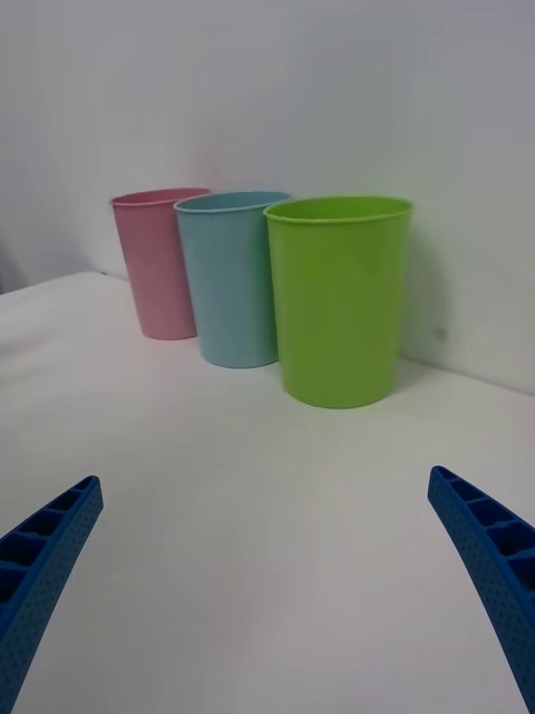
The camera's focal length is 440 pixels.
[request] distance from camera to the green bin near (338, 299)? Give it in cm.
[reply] 45.8
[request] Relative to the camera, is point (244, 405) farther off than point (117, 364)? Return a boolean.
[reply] false
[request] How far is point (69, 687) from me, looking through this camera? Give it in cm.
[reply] 27.6
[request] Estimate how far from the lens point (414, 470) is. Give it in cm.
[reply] 42.5
